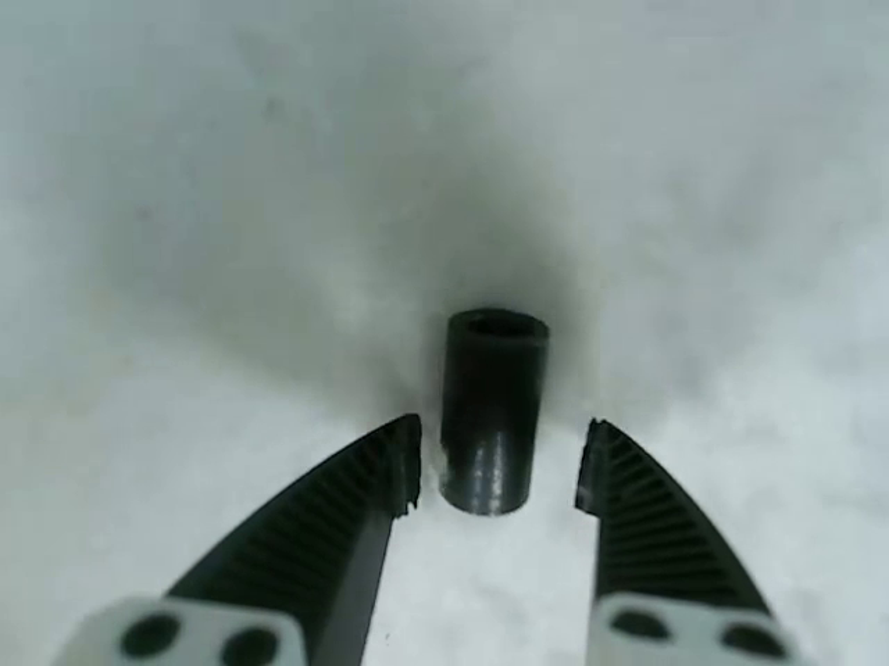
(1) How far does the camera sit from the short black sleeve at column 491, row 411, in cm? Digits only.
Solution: 11
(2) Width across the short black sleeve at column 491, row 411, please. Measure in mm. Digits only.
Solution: 17
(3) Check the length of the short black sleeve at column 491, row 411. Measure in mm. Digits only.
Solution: 38
